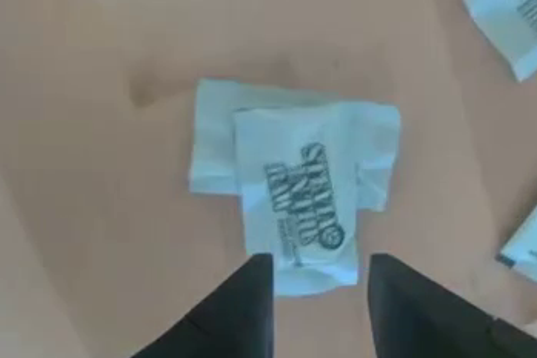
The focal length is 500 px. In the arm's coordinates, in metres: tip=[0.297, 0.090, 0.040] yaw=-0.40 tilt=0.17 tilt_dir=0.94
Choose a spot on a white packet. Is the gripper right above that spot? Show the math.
White packet: pixel (297, 175)
Spot straight below the gripper: (293, 234)
Gap right in the image ≈ 0.001 m
Gap up in the image ≈ 0.018 m
Image right, in the arm's axes = (cos(yaw), sin(yaw)) = (cos(-0.40), sin(-0.40)) = (0.921, -0.389)
Image up, in the arm's axes = (-sin(yaw), cos(yaw)) = (0.389, 0.921)
Move = gap right × image right + gap up × image up = 0.001 × (0.921, -0.389) + 0.018 × (0.389, 0.921) = (0.008, 0.016) m
Target = tip + move = (0.297, 0.090) + (0.008, 0.016) = (0.305, 0.106) m
Distance to move = √(0.008² + 0.016²) = 0.018 m
Lined up (within 0.02 m)? 0.018 < 0.02, so yes
